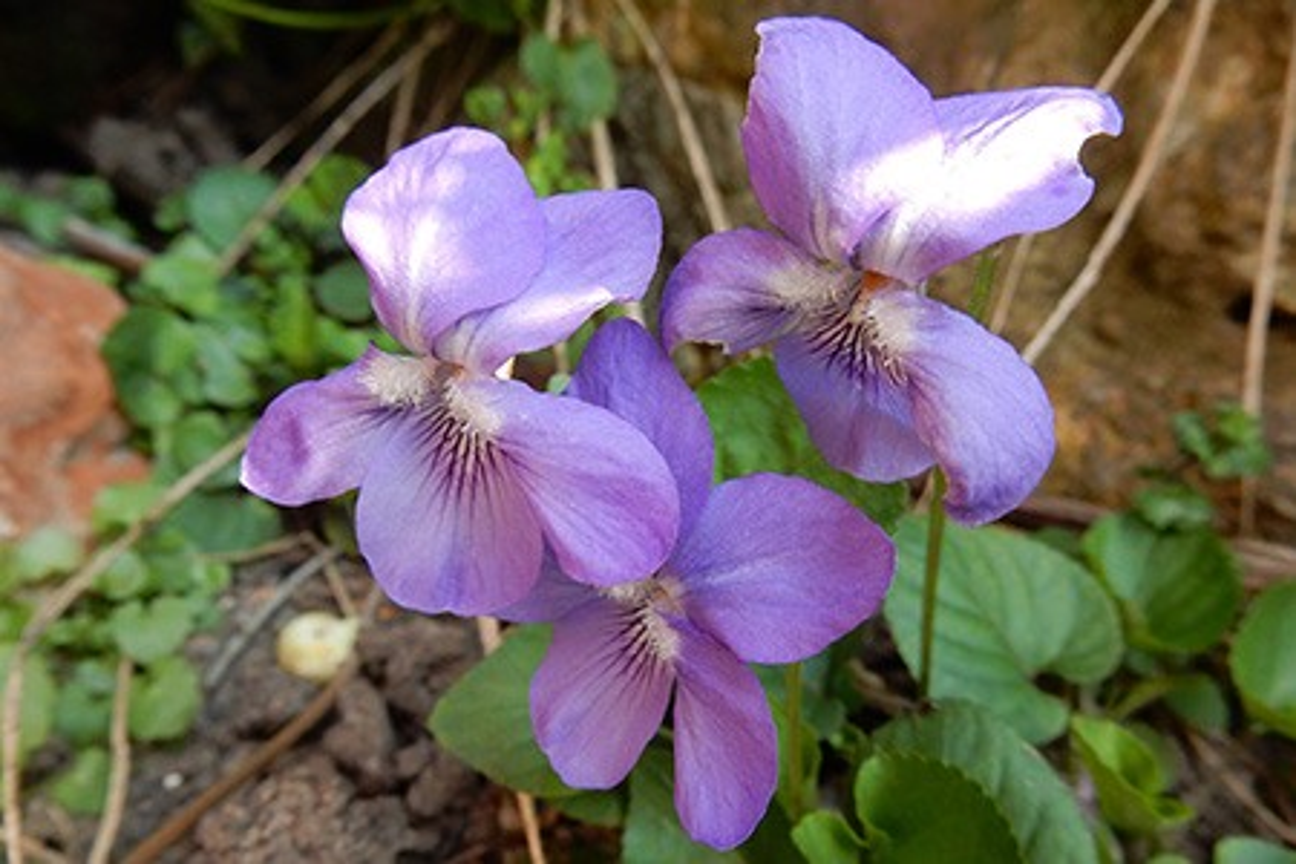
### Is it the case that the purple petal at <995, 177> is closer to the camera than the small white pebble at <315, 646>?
yes

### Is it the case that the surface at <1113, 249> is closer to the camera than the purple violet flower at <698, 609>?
no

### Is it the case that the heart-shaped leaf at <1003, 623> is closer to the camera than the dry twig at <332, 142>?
yes

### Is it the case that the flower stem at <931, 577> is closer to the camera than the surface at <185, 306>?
yes

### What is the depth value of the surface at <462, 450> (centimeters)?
About 8.6 cm.

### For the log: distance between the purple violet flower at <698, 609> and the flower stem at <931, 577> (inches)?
That's roughly 0.8 in.

